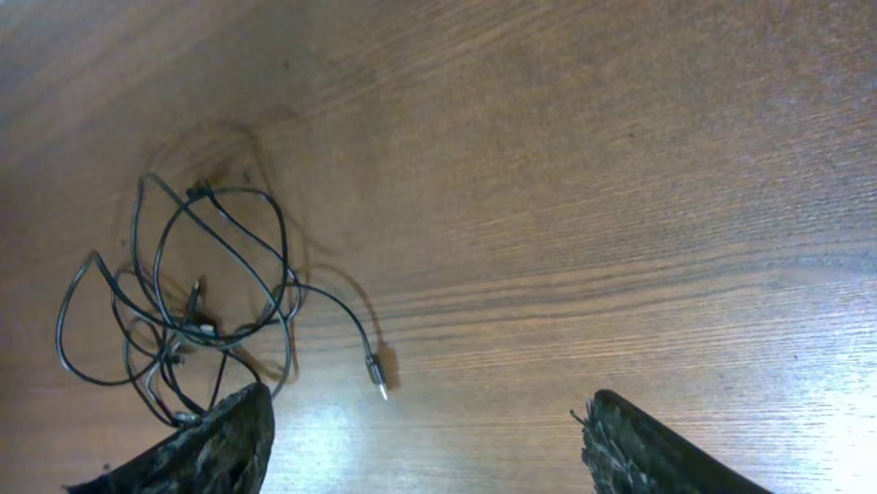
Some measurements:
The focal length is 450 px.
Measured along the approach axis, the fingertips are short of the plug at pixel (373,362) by 0.20 metres.
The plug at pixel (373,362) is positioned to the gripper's left.
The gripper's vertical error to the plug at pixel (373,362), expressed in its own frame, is 0.15 metres down.
